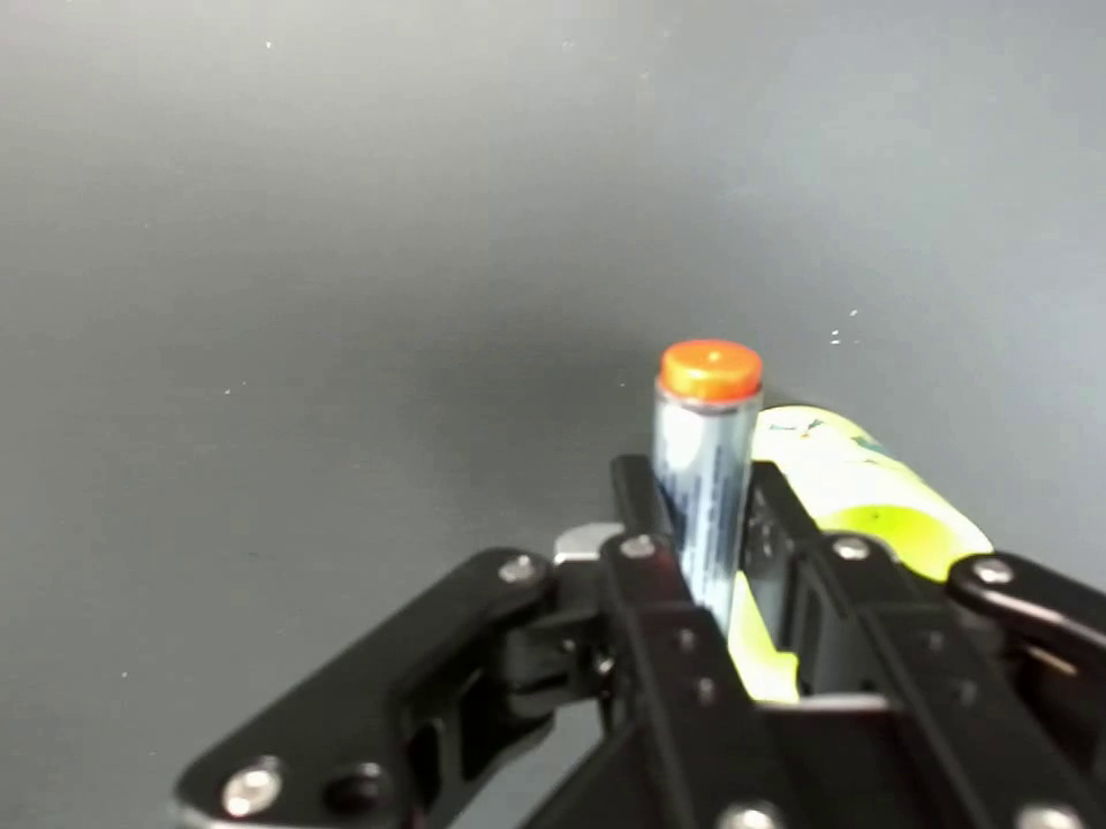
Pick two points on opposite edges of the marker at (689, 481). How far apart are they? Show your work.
Real size ≈ 1.7 cm
Endpoints: (656, 477), (745, 489)
Apparent size = √((745 − 656)² + (489 − 477)²) = 90 px
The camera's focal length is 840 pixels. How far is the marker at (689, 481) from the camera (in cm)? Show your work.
Distance = focal length × real size / apparent size = 840 × 1.7 / 90 = 15.9 cm
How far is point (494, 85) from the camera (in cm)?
30.6
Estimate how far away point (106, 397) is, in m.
0.344
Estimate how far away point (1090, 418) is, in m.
0.341
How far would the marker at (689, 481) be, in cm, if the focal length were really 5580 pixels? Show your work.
Distance = focal length × real size / apparent size = 5580 × 1.7 / 90 = 105.4 cm
